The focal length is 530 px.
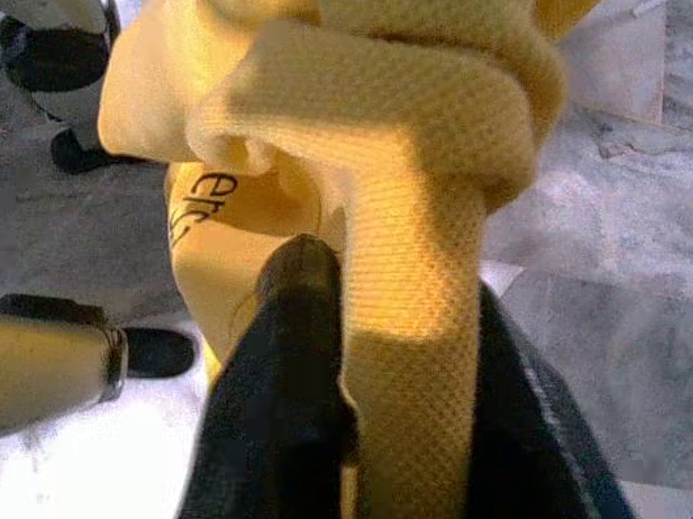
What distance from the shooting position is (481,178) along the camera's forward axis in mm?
59

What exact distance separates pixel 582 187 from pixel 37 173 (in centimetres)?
85.8

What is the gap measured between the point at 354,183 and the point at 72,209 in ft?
2.59

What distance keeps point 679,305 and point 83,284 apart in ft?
3.10

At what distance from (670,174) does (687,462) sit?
0.48 meters

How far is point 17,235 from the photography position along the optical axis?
28.55 inches

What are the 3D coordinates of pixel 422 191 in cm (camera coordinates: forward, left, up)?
(5.8, -0.8, 0.7)

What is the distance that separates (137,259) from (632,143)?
0.84m

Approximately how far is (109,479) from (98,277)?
27.3cm

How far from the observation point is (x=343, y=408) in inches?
2.41

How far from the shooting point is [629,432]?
864 mm

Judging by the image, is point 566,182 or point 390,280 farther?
point 566,182

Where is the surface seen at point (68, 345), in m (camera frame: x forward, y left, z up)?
(0.332, 0.177, -0.055)

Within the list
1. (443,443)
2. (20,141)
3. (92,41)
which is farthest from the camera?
(20,141)

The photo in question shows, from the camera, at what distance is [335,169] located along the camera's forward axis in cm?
6.2

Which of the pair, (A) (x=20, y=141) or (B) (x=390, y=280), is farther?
(A) (x=20, y=141)

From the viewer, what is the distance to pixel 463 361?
58 millimetres

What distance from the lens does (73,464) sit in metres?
0.70

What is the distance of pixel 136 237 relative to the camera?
755mm

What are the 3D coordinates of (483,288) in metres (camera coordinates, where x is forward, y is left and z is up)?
(0.074, -0.019, -0.004)

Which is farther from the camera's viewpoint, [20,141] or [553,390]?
[20,141]

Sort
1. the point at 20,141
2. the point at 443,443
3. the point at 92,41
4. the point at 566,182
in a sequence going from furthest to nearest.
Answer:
the point at 566,182
the point at 20,141
the point at 92,41
the point at 443,443

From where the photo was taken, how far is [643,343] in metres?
0.89
